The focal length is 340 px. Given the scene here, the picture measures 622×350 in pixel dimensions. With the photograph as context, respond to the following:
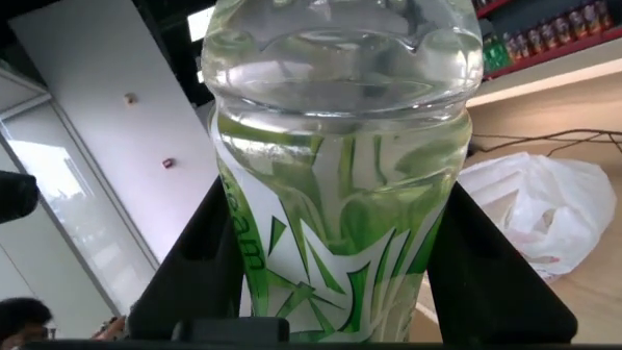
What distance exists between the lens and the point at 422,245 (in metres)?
0.087

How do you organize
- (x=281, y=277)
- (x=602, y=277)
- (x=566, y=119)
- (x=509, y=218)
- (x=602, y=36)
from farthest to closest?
(x=602, y=36) → (x=566, y=119) → (x=509, y=218) → (x=602, y=277) → (x=281, y=277)

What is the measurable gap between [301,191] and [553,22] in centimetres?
218.1

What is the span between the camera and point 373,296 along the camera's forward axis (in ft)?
0.286

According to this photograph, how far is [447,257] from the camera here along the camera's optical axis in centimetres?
9.1

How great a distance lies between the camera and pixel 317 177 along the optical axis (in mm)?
73

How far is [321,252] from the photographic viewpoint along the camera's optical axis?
0.261 ft

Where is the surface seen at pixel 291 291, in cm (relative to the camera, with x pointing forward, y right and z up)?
(8.8, -0.5, -3.0)

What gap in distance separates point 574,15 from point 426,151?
2.159 m

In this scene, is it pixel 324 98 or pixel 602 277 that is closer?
pixel 324 98

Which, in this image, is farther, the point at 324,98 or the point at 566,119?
the point at 566,119

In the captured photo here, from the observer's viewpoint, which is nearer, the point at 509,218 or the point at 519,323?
the point at 519,323

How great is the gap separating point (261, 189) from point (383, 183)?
1.06 inches

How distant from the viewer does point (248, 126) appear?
2.98 inches

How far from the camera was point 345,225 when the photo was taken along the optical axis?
0.076 metres

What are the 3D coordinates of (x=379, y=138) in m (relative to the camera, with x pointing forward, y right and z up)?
(0.073, 0.014, 0.008)

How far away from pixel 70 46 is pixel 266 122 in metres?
3.306

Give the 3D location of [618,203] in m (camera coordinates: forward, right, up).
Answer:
(0.485, 0.434, -0.040)

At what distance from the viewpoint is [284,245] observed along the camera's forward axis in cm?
8.1

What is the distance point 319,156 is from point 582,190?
1.669ft

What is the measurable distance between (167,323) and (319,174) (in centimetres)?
4.2

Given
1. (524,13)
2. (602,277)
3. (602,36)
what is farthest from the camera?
(524,13)

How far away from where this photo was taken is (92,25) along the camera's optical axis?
261.8 cm
